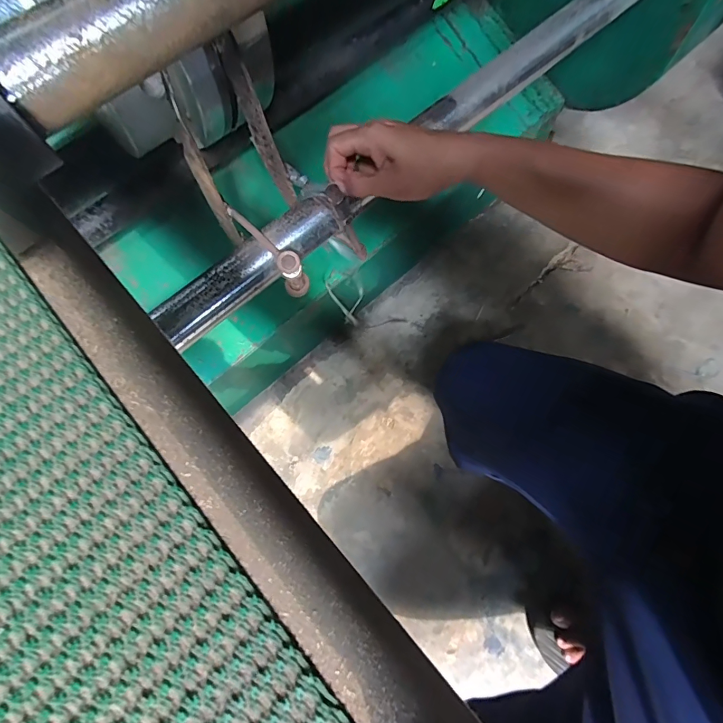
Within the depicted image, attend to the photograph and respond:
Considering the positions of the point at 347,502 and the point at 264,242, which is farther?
the point at 347,502

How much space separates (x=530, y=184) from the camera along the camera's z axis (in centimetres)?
38.6

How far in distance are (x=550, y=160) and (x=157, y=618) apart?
1.403 ft

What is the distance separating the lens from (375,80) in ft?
2.504

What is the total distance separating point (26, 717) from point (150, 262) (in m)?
0.701

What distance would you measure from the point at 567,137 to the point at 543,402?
1005mm

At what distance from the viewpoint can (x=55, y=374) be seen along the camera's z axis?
0.351ft

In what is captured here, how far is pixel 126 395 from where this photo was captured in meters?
0.251

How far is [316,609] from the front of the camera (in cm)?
21.1

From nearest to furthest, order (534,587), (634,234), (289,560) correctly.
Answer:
1. (289,560)
2. (634,234)
3. (534,587)

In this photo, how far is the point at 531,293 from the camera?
911 millimetres

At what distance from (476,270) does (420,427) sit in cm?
41.1

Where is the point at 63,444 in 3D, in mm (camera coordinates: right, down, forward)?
(-74, 20, 101)

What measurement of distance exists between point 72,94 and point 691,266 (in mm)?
521

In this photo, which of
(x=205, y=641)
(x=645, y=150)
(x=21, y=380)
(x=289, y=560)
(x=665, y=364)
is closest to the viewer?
(x=205, y=641)

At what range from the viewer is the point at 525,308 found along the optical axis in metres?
0.900

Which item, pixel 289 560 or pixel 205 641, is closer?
pixel 205 641

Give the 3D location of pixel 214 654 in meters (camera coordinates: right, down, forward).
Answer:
(-0.031, 0.061, 0.085)

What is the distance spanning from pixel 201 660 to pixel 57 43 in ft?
0.993

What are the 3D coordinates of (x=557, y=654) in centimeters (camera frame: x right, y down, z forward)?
(31.9, 47.6, 66.5)

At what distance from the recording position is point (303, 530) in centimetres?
22.4

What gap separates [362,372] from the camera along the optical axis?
0.878 metres

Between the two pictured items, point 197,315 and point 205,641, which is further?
point 197,315
